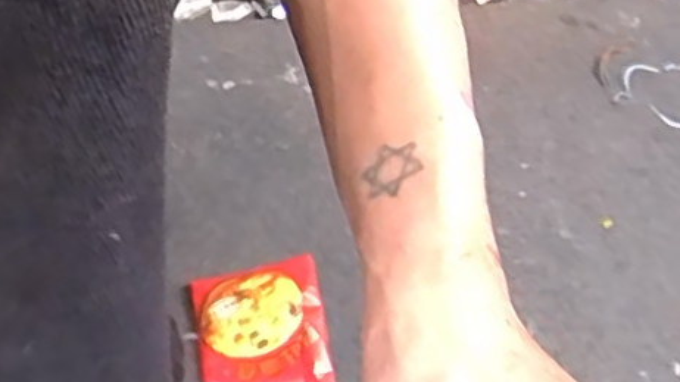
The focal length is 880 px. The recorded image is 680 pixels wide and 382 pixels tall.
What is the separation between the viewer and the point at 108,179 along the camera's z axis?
16.2cm

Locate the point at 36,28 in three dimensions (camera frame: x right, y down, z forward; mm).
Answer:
(-47, -25, 136)

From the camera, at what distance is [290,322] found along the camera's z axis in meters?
0.468

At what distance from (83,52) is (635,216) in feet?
1.695

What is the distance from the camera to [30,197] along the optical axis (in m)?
0.160

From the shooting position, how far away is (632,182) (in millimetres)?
629

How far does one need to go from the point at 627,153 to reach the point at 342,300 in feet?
0.912

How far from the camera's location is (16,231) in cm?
16.6

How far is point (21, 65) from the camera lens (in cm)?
14.0

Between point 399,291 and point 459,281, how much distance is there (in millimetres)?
16

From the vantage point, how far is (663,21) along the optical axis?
85.4 centimetres

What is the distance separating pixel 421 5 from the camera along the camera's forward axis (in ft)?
0.845

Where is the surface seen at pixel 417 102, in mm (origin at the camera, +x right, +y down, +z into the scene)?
(22, -25, 246)

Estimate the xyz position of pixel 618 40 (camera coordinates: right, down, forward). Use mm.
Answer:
(254, -137, 790)

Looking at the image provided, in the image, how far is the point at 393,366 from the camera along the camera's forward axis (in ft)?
0.728

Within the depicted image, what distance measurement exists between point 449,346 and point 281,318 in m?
0.261
